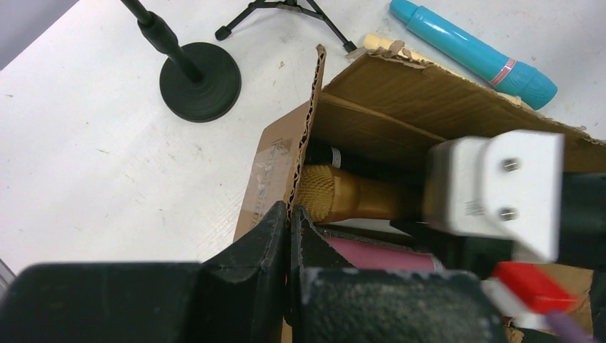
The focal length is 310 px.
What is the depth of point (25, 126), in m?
0.42
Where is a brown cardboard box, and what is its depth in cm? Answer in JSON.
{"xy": [394, 106], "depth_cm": 18.9}
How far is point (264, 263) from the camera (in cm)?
7.8
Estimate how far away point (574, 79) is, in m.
0.42
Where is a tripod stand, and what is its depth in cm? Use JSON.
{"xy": [221, 36], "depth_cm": 42.2}
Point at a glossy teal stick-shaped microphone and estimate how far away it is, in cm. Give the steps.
Pixel: (514, 78)
Edge pixels: (463, 65), (478, 39)
Span in the image = √((478 - 463)² + (65 - 39)²) = 30 px
True span ≈ 3.7 cm
Distance from the camera = focal length × true span / span in the image = 310 × 3.7 / 30 = 38.2 cm
